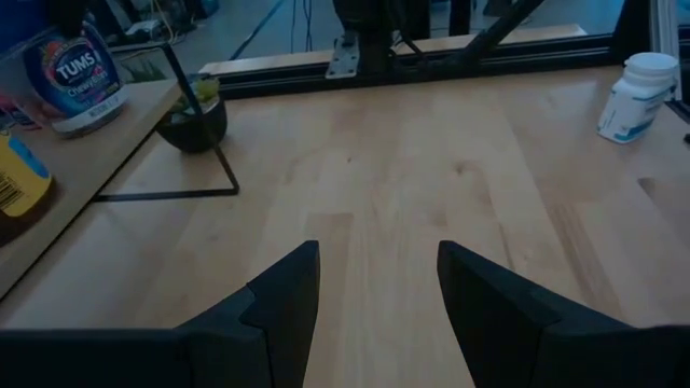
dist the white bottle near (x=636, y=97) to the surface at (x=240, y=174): 17.5 inches
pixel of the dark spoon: no dark spoon visible
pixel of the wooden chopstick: not in frame
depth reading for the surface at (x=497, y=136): 16.8 inches
